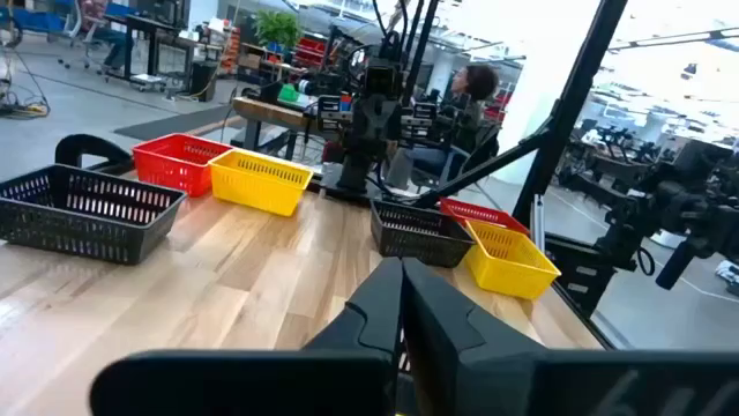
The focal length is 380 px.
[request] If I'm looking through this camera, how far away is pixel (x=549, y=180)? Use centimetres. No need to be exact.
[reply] Close to 74 centimetres.
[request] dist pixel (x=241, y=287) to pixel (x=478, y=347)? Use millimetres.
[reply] Straight line: 386 millimetres.
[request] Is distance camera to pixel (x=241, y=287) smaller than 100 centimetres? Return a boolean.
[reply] True
